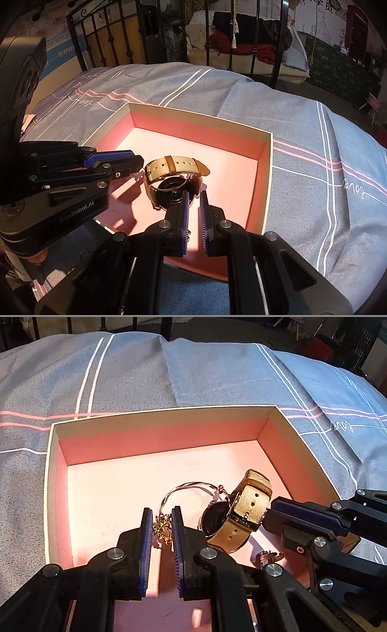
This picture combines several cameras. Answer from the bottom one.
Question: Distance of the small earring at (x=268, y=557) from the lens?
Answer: 14.7 centimeters.

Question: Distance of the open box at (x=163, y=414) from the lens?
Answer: 15.0 centimeters.

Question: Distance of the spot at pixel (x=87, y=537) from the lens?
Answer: 13.0 centimeters.

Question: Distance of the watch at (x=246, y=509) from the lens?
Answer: 11.0 centimeters.

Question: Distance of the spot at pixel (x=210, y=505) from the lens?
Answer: 15.9 centimeters.

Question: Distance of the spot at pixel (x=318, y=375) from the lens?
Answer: 37.0 centimeters.

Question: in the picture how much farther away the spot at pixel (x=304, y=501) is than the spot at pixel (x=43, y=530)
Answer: 5.8 centimeters.

